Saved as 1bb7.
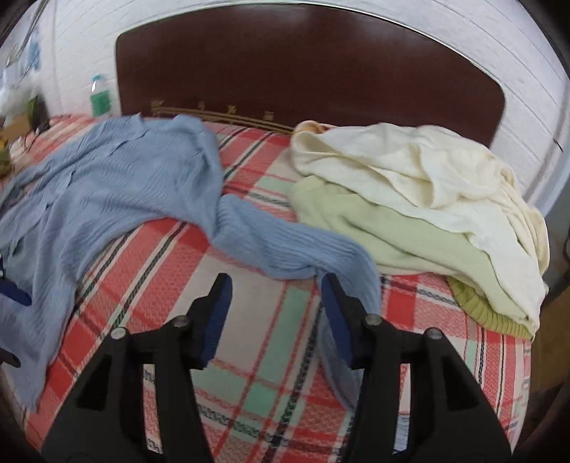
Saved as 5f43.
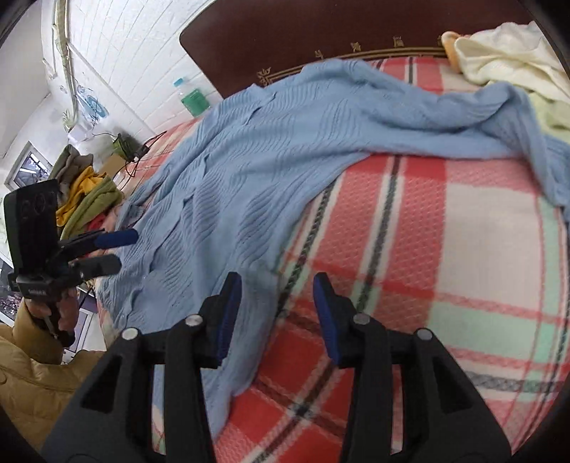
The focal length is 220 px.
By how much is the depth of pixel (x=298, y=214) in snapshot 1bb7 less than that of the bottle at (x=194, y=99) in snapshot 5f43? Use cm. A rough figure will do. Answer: 32 cm
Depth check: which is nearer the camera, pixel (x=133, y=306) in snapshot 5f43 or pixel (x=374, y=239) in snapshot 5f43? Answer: pixel (x=374, y=239) in snapshot 5f43
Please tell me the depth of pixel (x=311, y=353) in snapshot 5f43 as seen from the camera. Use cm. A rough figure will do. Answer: 11 cm
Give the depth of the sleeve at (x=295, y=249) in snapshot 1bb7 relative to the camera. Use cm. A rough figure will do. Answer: 19 cm
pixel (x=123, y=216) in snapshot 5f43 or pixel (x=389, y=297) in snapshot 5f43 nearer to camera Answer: pixel (x=389, y=297) in snapshot 5f43
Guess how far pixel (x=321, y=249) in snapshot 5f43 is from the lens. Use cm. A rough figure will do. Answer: 15 cm
